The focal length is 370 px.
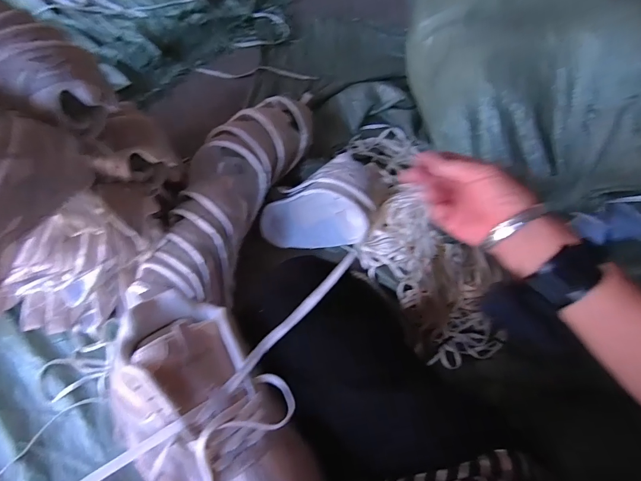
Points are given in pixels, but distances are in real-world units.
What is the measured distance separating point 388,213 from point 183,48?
0.700 meters

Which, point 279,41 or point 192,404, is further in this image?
point 279,41

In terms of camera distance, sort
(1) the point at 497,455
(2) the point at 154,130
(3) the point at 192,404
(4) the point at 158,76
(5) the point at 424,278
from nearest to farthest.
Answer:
(3) the point at 192,404
(1) the point at 497,455
(2) the point at 154,130
(5) the point at 424,278
(4) the point at 158,76

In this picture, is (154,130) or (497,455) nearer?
(497,455)

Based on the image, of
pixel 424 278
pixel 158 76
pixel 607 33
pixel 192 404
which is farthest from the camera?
pixel 158 76

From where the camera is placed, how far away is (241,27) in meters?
1.006

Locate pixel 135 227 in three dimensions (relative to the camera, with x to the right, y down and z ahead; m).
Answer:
(-0.283, -0.021, 0.568)

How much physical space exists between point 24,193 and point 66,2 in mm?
882

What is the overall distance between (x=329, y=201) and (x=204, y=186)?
260 millimetres

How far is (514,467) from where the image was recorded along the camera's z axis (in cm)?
32.6

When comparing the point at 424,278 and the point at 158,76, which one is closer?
the point at 424,278

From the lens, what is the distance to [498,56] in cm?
54.4

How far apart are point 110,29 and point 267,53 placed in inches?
15.58

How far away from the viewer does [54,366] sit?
2.345ft

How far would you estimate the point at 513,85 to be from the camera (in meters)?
0.543

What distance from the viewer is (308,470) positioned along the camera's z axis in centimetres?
33.0

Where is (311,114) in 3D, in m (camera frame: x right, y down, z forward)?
(-0.020, -0.292, 0.862)

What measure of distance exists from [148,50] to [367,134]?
1.917 ft

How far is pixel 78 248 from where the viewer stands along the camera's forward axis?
0.550 metres

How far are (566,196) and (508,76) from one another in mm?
206

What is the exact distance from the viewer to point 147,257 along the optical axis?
64.5 centimetres

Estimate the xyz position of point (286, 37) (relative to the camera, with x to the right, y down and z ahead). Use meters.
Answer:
(-0.092, -0.544, 0.997)

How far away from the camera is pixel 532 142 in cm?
56.0
